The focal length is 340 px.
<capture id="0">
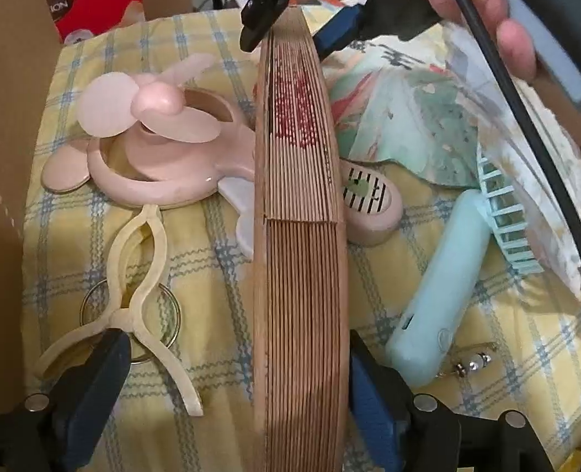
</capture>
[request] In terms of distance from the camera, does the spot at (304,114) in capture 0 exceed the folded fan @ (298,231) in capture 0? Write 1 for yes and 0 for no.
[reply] 1
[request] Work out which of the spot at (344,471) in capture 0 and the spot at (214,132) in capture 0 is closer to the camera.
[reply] the spot at (344,471) in capture 0
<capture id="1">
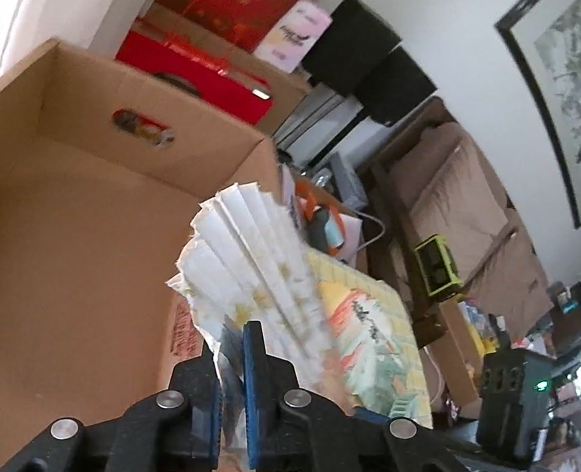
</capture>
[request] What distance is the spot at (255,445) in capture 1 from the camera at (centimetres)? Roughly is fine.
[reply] 7 centimeters
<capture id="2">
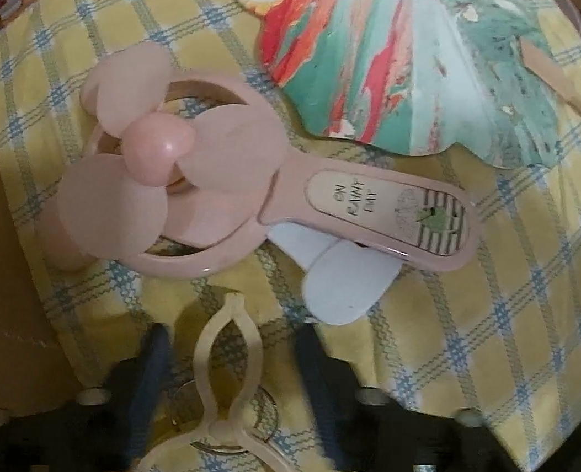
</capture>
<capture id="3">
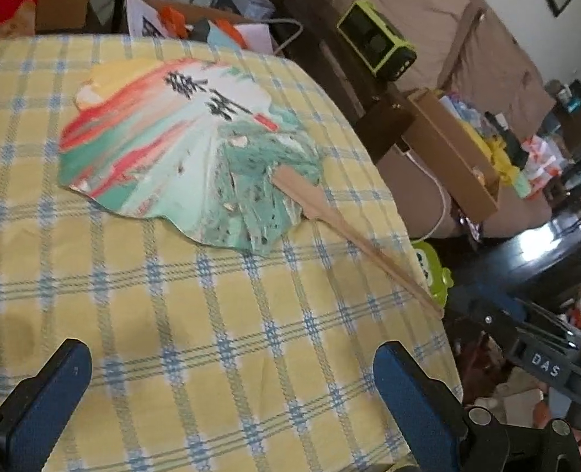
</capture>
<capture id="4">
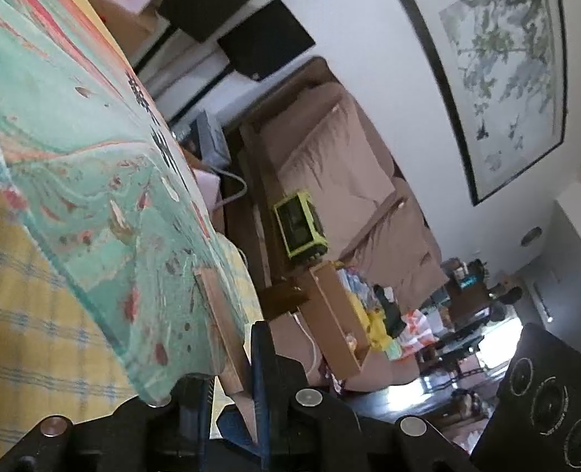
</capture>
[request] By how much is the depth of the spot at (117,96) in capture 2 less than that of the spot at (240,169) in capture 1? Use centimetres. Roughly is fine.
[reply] 25 centimeters
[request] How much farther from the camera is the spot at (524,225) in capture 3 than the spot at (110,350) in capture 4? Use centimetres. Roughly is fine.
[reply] 98 centimeters
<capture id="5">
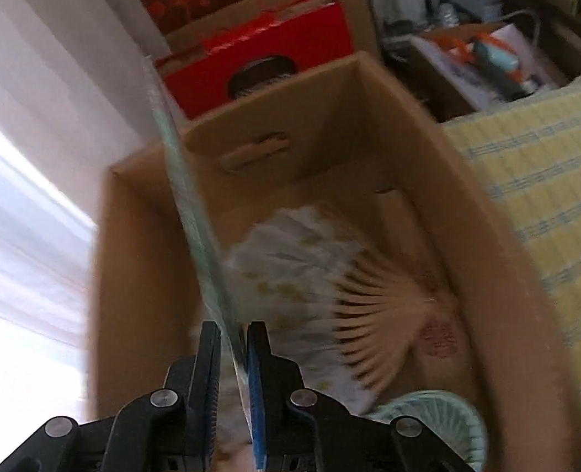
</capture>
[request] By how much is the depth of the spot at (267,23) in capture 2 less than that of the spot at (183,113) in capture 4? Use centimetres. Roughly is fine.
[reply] 84 centimeters
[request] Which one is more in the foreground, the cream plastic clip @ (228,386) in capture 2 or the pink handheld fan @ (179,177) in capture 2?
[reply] the pink handheld fan
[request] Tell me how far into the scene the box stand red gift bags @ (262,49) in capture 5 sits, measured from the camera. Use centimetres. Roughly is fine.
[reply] 46 centimeters
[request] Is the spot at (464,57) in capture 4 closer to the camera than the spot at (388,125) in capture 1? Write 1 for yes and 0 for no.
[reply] 0
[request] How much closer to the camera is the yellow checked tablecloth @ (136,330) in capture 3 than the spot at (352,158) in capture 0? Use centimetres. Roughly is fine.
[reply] 3 centimeters
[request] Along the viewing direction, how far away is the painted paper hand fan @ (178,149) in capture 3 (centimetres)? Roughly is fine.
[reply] 21 centimeters
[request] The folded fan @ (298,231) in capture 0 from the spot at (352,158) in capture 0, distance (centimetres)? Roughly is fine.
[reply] 9 centimeters
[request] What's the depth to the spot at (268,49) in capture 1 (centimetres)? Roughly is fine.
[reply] 62 centimeters
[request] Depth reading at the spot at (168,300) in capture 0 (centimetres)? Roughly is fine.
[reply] 13 centimeters
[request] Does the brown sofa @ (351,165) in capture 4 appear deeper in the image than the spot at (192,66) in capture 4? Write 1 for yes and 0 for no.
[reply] 1
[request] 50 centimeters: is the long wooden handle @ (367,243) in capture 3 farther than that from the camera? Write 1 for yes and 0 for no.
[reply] 0
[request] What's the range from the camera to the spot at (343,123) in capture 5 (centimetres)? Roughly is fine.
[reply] 29 centimeters
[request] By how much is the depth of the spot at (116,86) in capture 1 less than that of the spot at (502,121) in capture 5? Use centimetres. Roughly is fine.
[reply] 4 centimeters
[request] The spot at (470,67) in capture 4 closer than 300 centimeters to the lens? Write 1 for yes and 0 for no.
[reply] 1
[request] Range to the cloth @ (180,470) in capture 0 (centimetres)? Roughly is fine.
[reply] 10 centimeters
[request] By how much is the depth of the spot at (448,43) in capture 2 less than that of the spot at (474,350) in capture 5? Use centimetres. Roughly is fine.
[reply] 5 centimeters
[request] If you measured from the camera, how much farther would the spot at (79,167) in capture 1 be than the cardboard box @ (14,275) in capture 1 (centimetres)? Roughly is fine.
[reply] 10 centimeters
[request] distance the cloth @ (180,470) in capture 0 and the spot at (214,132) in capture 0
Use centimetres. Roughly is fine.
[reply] 14 centimeters
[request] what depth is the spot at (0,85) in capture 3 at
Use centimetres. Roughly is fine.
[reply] 16 centimeters
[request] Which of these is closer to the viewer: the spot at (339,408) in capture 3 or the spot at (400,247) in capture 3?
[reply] the spot at (339,408) in capture 3
